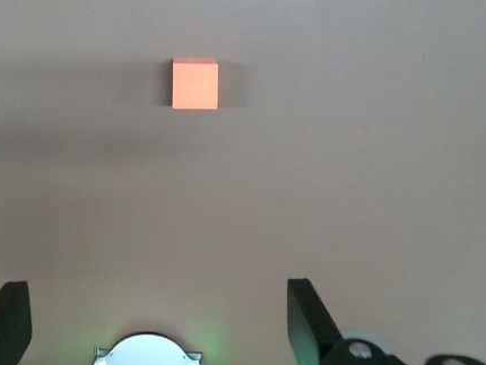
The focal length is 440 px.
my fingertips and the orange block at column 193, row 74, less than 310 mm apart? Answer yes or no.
No
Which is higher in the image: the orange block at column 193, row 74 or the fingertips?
The orange block at column 193, row 74
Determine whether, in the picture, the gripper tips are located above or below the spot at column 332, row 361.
Above
